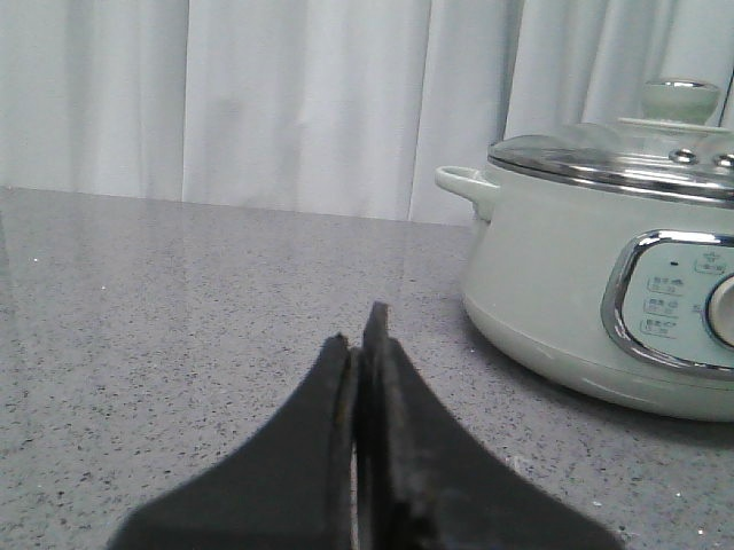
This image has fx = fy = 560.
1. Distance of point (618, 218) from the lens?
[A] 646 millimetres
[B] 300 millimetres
[B] 300 millimetres
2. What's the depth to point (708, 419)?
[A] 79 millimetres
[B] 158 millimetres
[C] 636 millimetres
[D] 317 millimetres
[D] 317 millimetres
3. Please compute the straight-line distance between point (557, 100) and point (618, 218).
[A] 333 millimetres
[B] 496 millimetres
[B] 496 millimetres
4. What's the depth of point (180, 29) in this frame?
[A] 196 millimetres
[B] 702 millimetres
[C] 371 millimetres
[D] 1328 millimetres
[B] 702 millimetres
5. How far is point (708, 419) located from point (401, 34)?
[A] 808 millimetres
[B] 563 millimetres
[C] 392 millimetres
[B] 563 millimetres
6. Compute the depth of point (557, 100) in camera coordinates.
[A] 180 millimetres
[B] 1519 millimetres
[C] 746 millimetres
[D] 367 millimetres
[C] 746 millimetres
